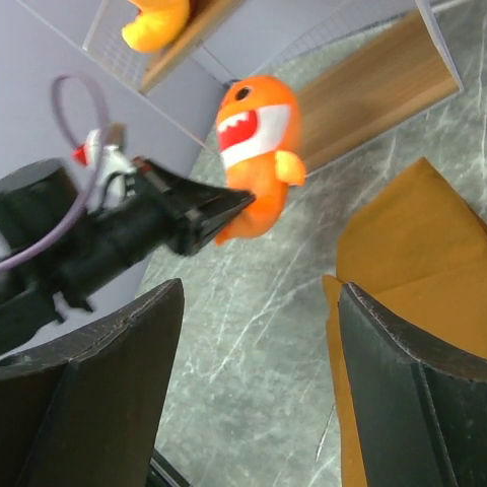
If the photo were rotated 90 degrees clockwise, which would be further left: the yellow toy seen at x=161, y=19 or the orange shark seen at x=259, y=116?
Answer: the orange shark
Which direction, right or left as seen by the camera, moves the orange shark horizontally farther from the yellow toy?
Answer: right
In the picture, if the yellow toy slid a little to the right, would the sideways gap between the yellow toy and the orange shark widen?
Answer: no
